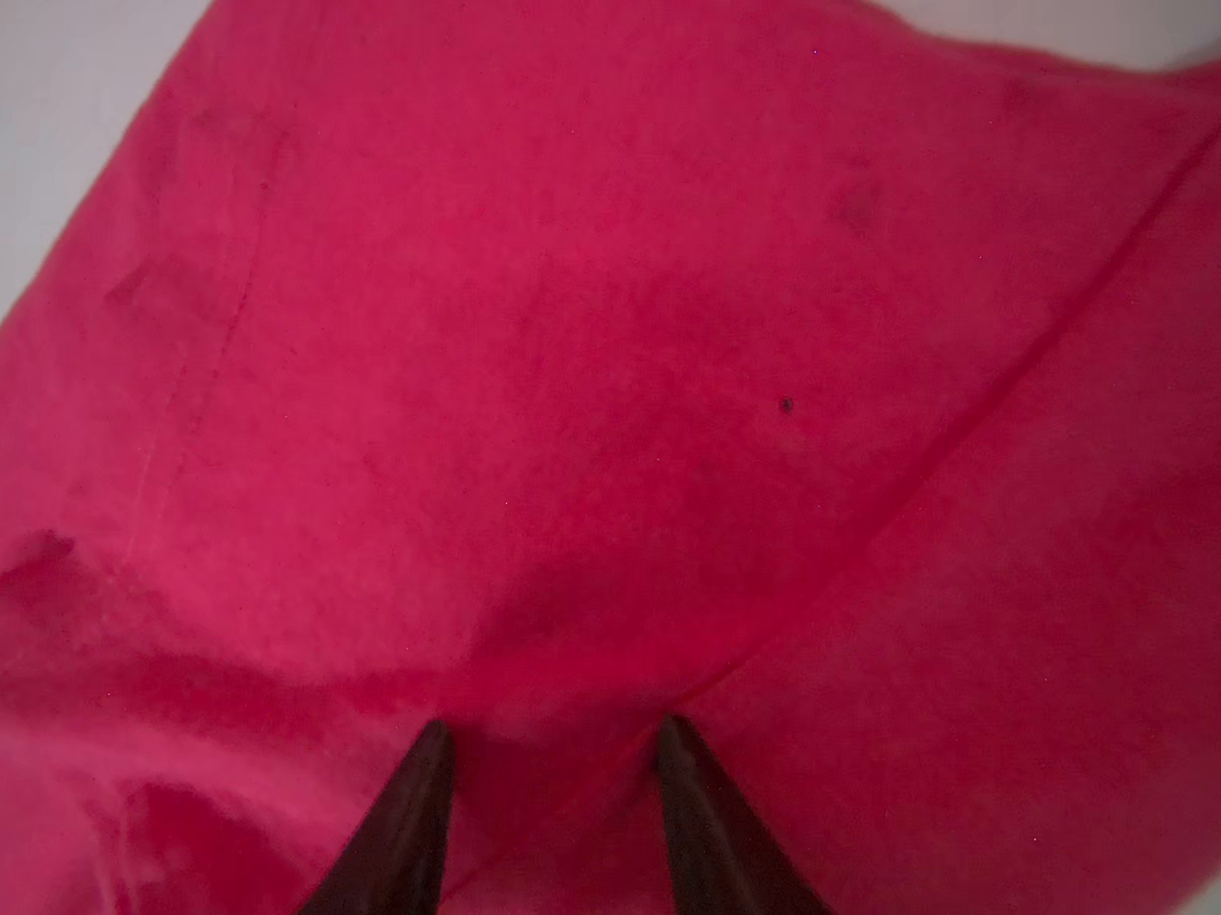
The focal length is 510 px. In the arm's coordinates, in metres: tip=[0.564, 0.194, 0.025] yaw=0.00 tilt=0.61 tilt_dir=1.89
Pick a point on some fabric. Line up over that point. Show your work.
Fabric: pixel (550, 724)
Spot straight below the gripper: (548, 742)
Gap right in the picture ≈ 0.000 m
Gap up in the picture ≈ 0.003 m
Picture right, in the arm's axes = (cos(yaw), sin(yaw)) = (cos(0.00), sin(0.00)) = (1.000, 0.000)
Picture up, in the arm's axes = (-sin(yaw), cos(yaw)) = (0.000, 1.000)
Move = gap right × picture right + gap up × picture up = 0.000 × (1.000, 0.000) + 0.003 × (0.000, 1.000) = (0.000, 0.003) m
Target = tip + move = (0.564, 0.194) + (0.000, 0.003) = (0.564, 0.197) m
Distance to move = √(0.000² + 0.003²) = 0.003 m
Lined up to begin with (within 0.02 m)? 0.003 < 0.02, so yes
